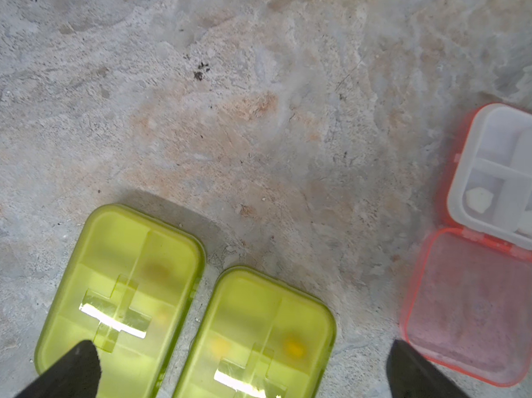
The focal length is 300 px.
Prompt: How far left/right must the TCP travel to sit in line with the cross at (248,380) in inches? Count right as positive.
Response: 0.2

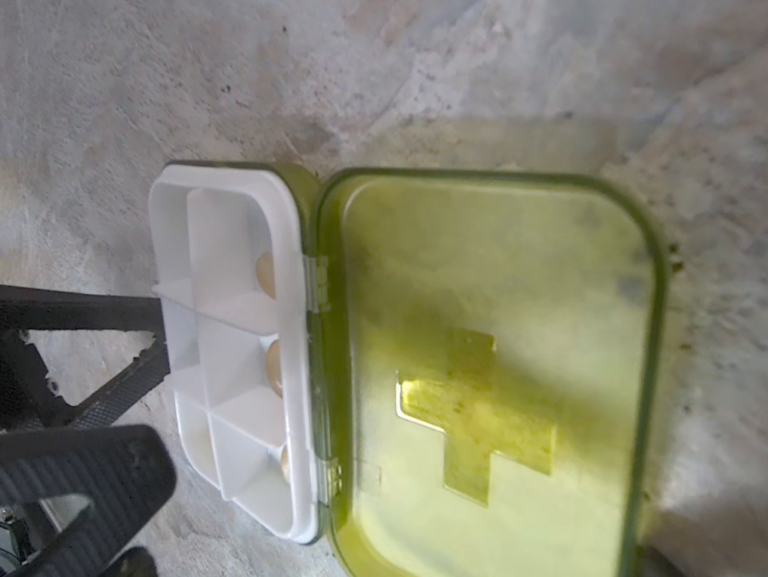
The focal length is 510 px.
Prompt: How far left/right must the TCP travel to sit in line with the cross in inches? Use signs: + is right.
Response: 0.6

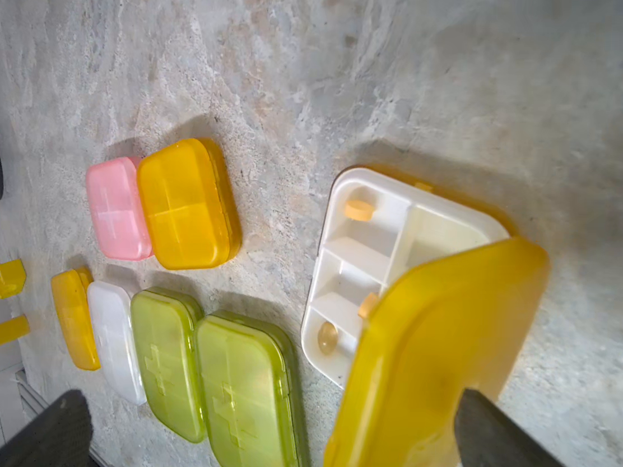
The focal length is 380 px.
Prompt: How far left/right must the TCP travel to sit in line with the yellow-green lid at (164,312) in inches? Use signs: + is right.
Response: -2.8

